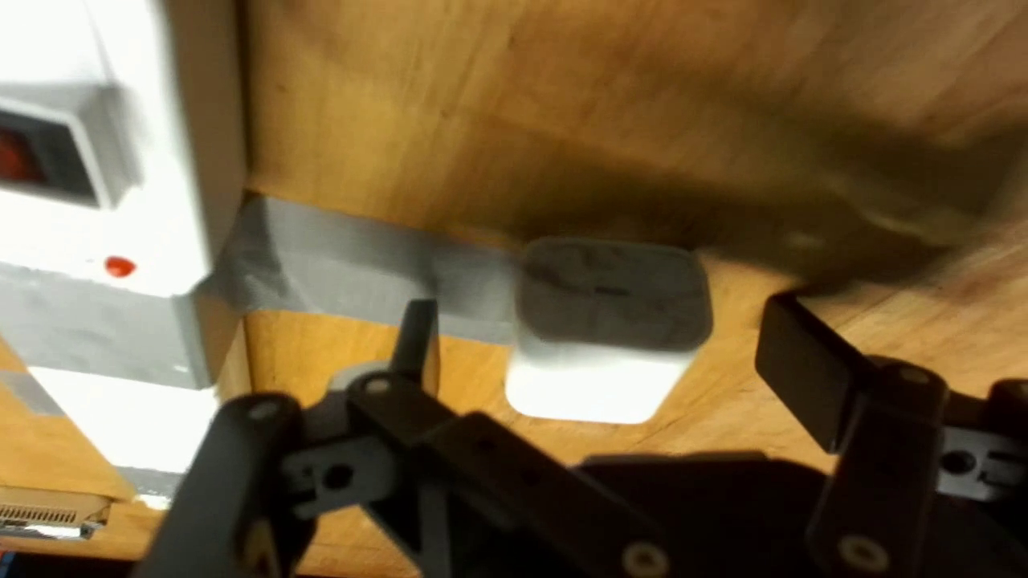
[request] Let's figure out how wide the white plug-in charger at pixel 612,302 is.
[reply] 1.6 inches.
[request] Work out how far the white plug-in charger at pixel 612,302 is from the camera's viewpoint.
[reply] 5.0 inches.
